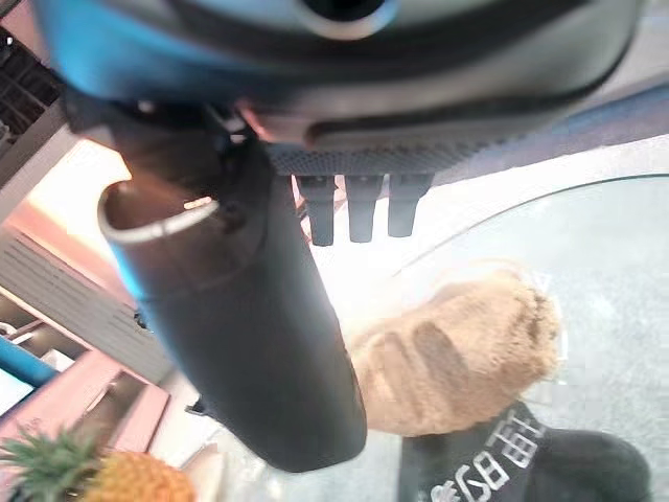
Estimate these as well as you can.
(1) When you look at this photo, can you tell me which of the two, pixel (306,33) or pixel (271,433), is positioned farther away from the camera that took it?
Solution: pixel (271,433)
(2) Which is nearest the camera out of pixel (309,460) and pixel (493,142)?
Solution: pixel (493,142)
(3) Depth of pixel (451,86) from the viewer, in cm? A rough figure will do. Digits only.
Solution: 5
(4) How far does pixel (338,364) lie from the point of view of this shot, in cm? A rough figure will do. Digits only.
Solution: 10
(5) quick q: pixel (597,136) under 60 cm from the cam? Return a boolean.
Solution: False
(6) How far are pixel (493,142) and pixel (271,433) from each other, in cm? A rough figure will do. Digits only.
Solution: 10
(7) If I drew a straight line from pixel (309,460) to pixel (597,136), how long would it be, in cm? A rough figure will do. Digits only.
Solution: 112
